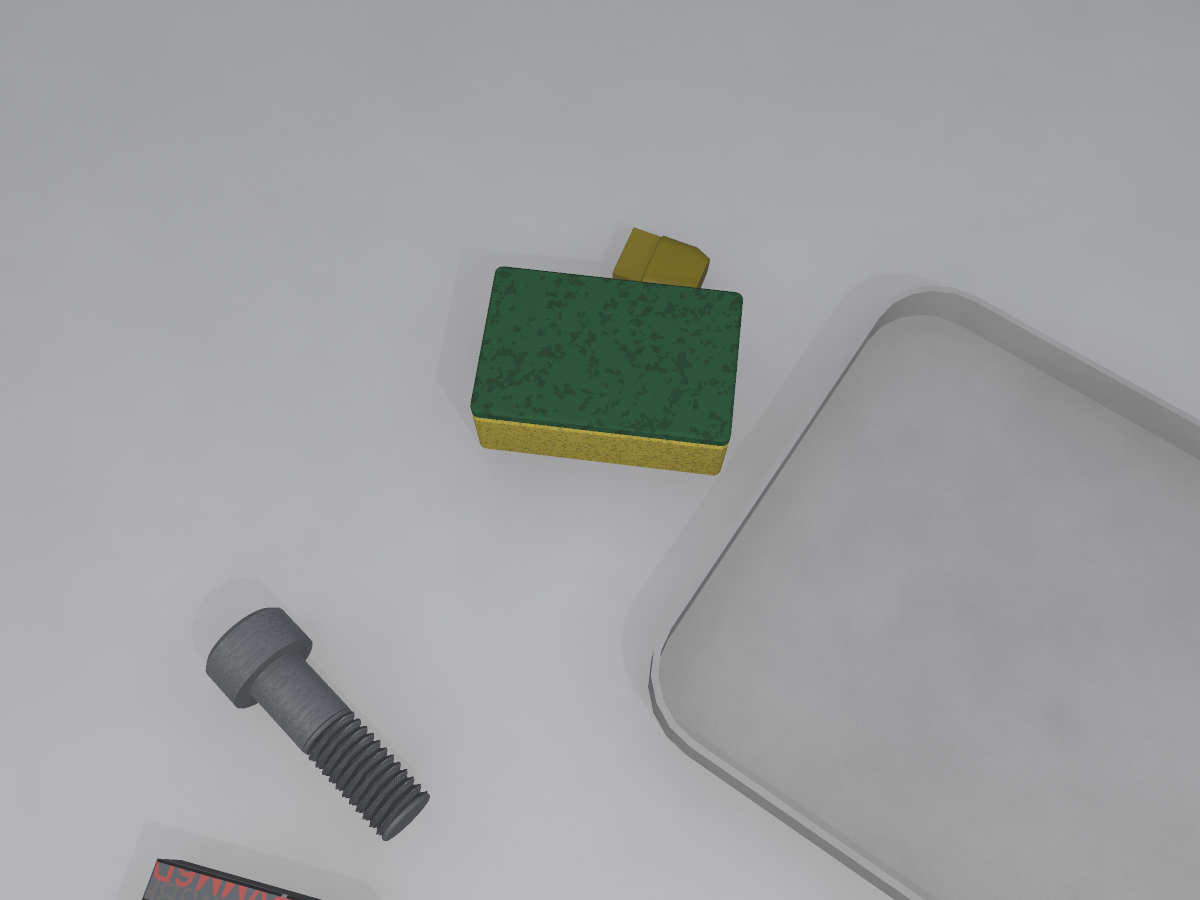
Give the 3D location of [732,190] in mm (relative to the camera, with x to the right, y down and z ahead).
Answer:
(54, -106, 446)

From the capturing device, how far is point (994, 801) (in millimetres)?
356

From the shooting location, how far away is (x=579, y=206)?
1.454 feet

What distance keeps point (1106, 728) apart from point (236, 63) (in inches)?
16.85

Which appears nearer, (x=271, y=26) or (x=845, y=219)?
(x=845, y=219)

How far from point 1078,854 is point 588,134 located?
32.3 cm

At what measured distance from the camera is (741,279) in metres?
0.431

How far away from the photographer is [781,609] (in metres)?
0.379

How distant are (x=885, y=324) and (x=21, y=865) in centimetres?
35.3

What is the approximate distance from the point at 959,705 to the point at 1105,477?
10.3 centimetres

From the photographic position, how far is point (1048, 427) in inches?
15.92

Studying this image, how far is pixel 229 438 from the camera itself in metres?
0.405

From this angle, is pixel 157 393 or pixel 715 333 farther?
pixel 157 393

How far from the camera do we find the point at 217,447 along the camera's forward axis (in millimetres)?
404

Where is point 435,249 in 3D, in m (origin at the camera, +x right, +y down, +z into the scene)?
(-0.065, -0.080, 0.436)

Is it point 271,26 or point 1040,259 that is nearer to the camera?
point 1040,259

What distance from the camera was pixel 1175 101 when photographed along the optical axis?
18.23 inches
